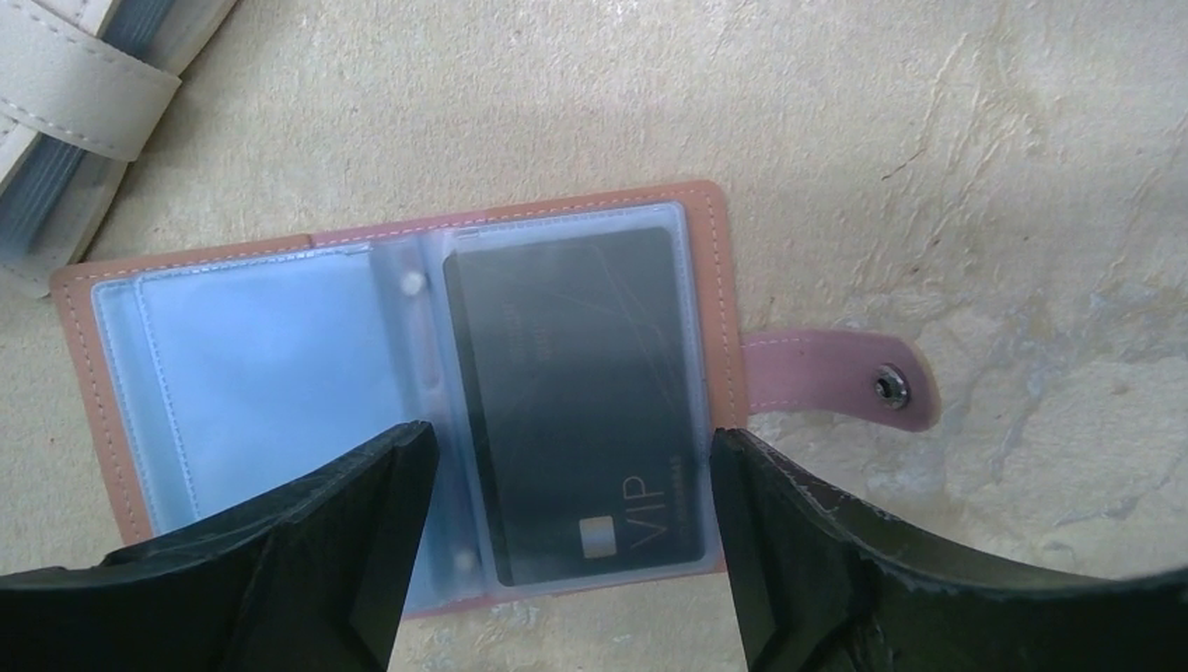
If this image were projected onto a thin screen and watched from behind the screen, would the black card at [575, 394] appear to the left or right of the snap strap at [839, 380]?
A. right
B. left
A
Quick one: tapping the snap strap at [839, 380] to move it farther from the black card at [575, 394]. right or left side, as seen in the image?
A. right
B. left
B
